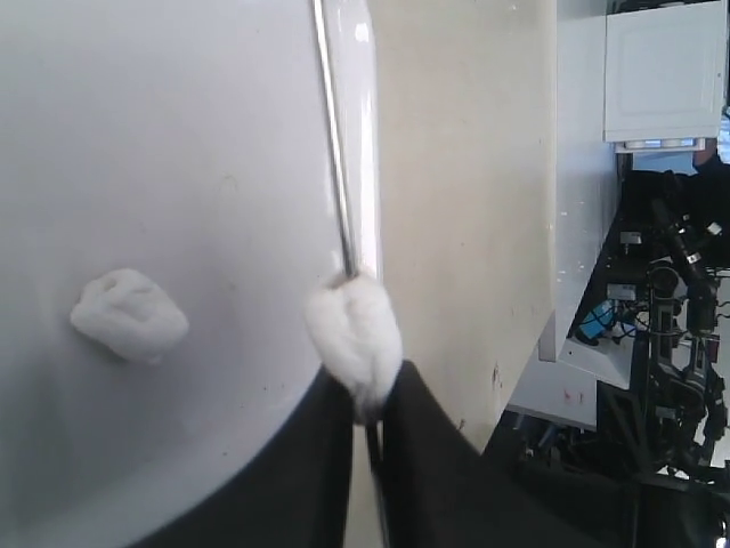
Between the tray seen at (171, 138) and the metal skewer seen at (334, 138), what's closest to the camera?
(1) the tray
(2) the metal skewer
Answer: 1
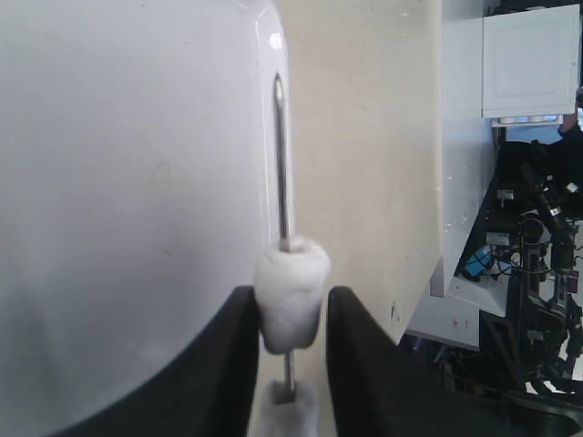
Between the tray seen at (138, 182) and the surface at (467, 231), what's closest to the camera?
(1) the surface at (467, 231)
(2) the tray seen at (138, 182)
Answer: 2
